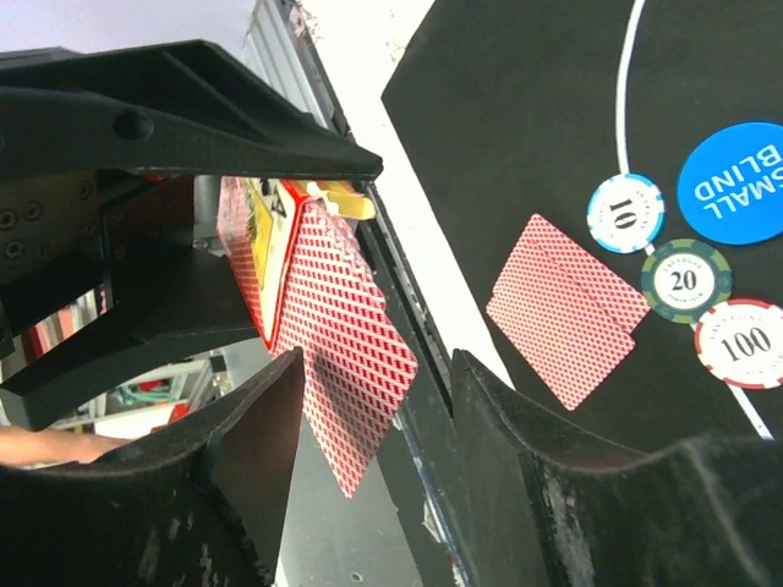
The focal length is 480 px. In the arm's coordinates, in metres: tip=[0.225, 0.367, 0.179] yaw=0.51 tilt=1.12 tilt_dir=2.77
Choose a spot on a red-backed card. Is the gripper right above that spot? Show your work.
Red-backed card: pixel (556, 324)
Going straight down, the gripper lands at: (376, 359)
Gap right in the picture ≈ -0.049 m (as if seen from straight overhead; perspective puts the point's pixel right of the landing spot)
Gap up in the picture ≈ -0.012 m (as if seen from straight overhead; perspective puts the point's pixel above the landing spot)
Picture right, in the arm's axes = (cos(yaw), sin(yaw)) = (cos(0.51), sin(0.51)) = (0.873, 0.488)
Picture up, in the arm's axes = (-sin(yaw), cos(yaw)) = (-0.488, 0.873)
Move = gap right * picture right + gap up * picture up = -0.049 * (0.873, 0.488) + (-0.012) * (-0.488, 0.873) = (-0.037, -0.034) m
New position = tip + move = (0.225, 0.367) + (-0.037, -0.034) = (0.188, 0.333) m
Length of the move = sqrt((-0.037)^2 + (-0.034)^2) = 0.050 m
Lined up (within 0.02 m)? 0.050 >= 0.02, so no
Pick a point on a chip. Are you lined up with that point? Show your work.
Chip: pixel (686, 275)
Going straight down, the gripper lands at: (376, 359)
Gap right in the picture ≈ 0.024 m
Gap up in the picture ≈ 0.020 m
Picture right, in the arm's axes = (cos(yaw), sin(yaw)) = (cos(0.51), sin(0.51)) = (0.873, 0.488)
Picture up, in the arm's axes = (-sin(yaw), cos(yaw)) = (-0.488, 0.873)
Move = gap right * picture right + gap up * picture up = 0.024 * (0.873, 0.488) + 0.020 * (-0.488, 0.873) = (0.011, 0.029) m
New position = tip + move = (0.225, 0.367) + (0.011, 0.029) = (0.236, 0.396) m
Length of the move = sqrt(0.011^2 + 0.029^2) = 0.031 m
Lined up (within 0.02 m)? 0.031 >= 0.02, so no
